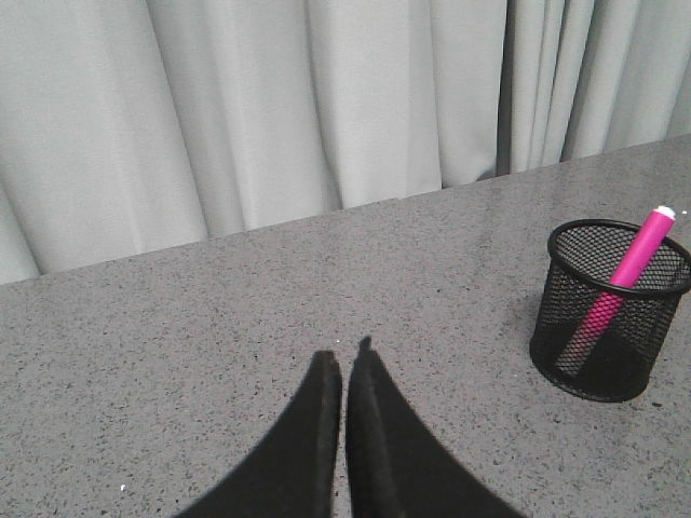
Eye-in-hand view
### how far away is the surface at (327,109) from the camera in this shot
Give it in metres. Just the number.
0.567

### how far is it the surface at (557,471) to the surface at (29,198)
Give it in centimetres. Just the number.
48.8

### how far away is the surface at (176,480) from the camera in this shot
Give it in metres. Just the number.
0.324

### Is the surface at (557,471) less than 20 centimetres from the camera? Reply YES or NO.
NO

